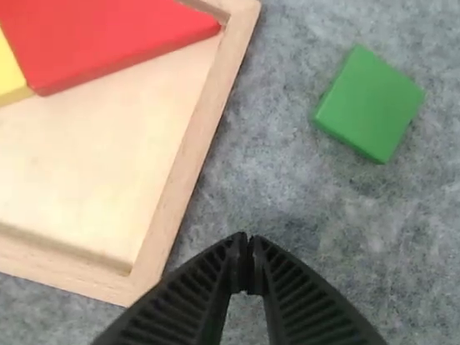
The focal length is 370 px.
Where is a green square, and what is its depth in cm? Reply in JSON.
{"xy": [368, 104], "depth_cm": 15.3}
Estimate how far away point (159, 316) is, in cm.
8.8
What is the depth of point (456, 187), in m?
0.169
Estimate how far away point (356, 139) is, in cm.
15.1
